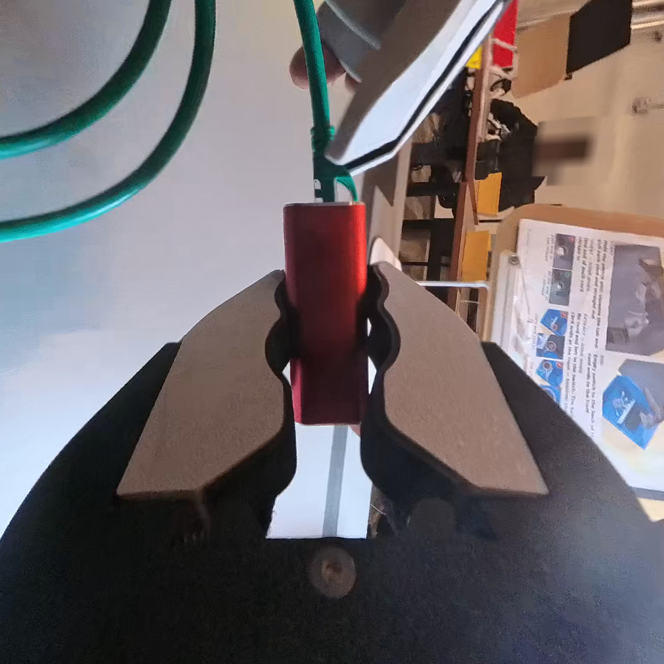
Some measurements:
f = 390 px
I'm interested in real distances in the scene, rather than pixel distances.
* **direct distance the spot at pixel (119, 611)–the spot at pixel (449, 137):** 76.3 in
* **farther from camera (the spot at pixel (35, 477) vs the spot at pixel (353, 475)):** the spot at pixel (353, 475)
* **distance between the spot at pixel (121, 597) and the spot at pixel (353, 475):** 19.3 in
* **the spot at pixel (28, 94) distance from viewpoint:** 4.8 in
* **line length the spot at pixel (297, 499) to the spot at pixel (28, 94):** 13.4 in
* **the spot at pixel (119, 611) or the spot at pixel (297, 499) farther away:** the spot at pixel (297, 499)
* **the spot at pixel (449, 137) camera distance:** 65.6 in
